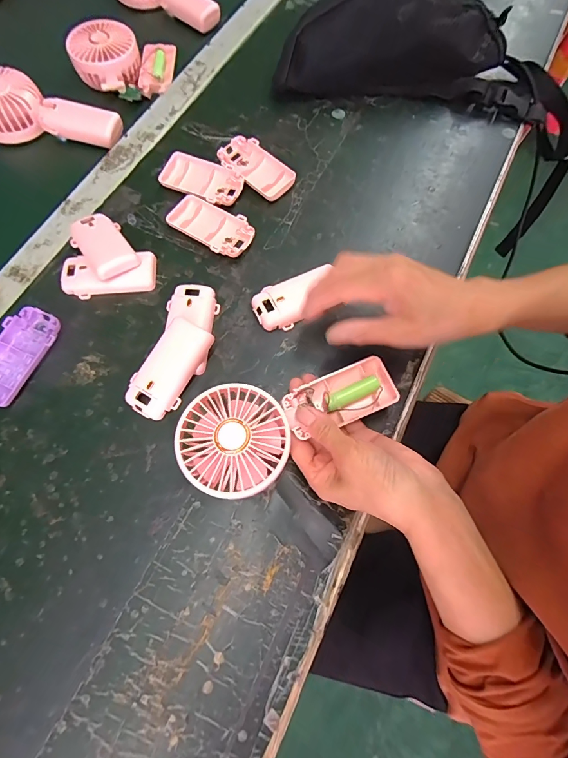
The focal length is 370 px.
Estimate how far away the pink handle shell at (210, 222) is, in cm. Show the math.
Endpoints: (174, 207), (250, 245)
Real span ~ 9.2 cm
Span in pixels = sqrt((250 - 174)**2 + (245 - 207)**2) = 85 px
Depth = focal length * real span / span in pixels = 370 * 9.2 / 85 = 40.0 cm
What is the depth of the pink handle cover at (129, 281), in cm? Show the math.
Endpoints: (60, 278), (156, 272)
Real span ~ 10.0 cm
Span in pixels = sqrt((156 - 60)**2 + (278 - 272)**2) = 96 px
Depth = focal length * real span / span in pixels = 370 * 10.0 / 96 = 38.5 cm
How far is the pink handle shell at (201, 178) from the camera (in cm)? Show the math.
Endpoints: (164, 166), (240, 193)
Real span ~ 9.4 cm
Span in pixels = sqrt((240 - 164)**2 + (193 - 166)**2) = 81 px
Depth = focal length * real span / span in pixels = 370 * 9.4 / 81 = 42.9 cm
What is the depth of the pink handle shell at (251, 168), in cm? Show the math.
Endpoints: (228, 143), (288, 191)
Real span ~ 8.9 cm
Span in pixels = sqrt((288 - 228)**2 + (191 - 143)**2) = 77 px
Depth = focal length * real span / span in pixels = 370 * 8.9 / 77 = 42.8 cm
